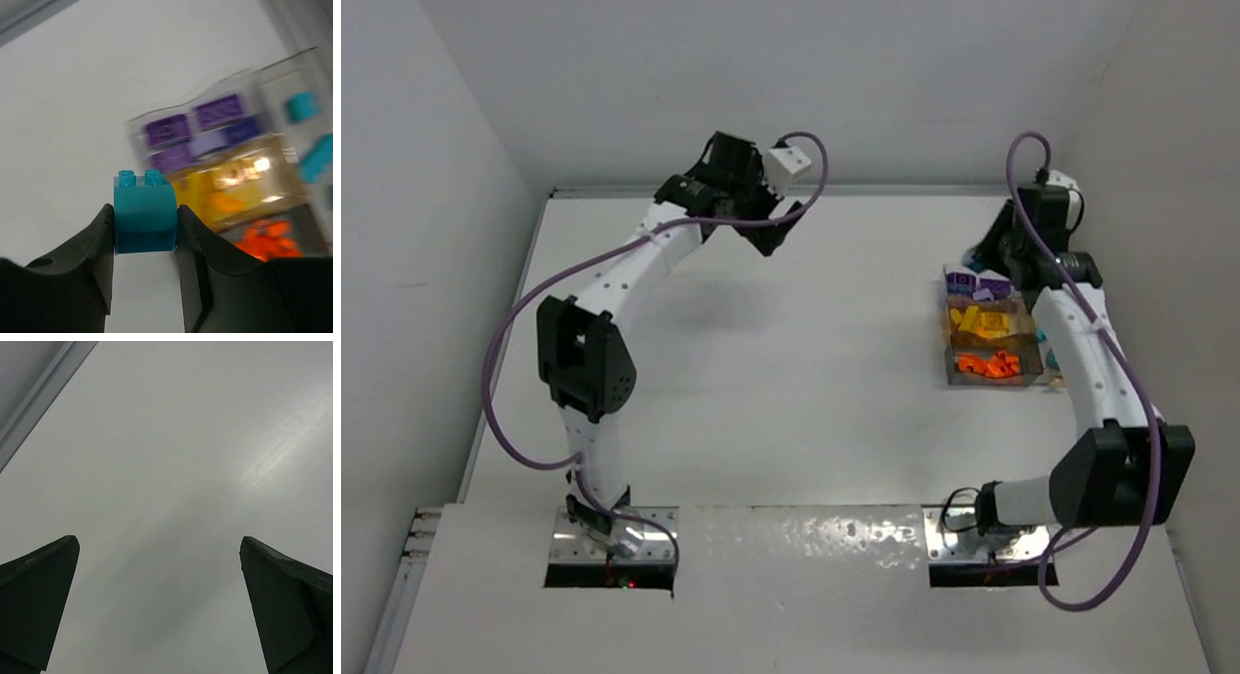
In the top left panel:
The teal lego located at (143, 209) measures 3.0 cm across.
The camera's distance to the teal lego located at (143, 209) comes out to 13.4 cm.
